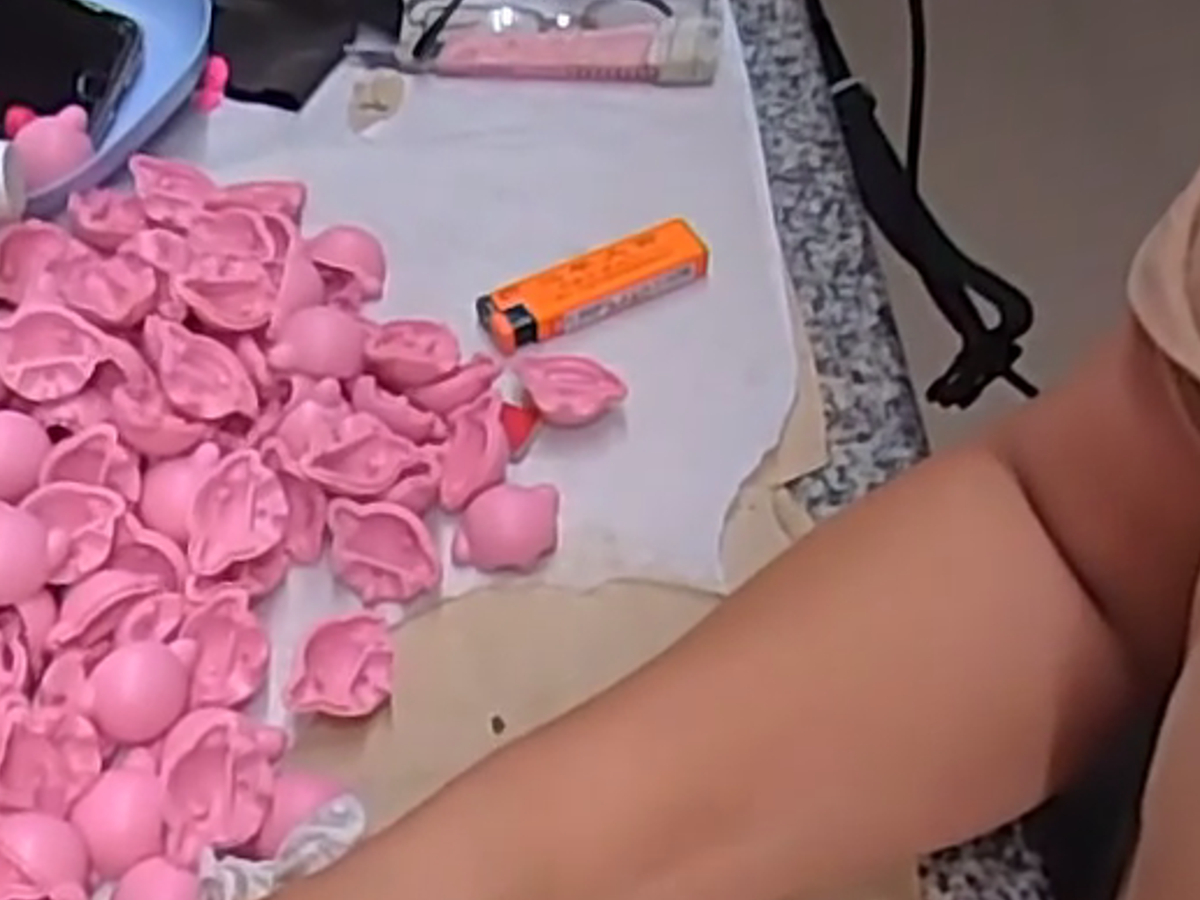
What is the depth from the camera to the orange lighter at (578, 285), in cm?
51.2
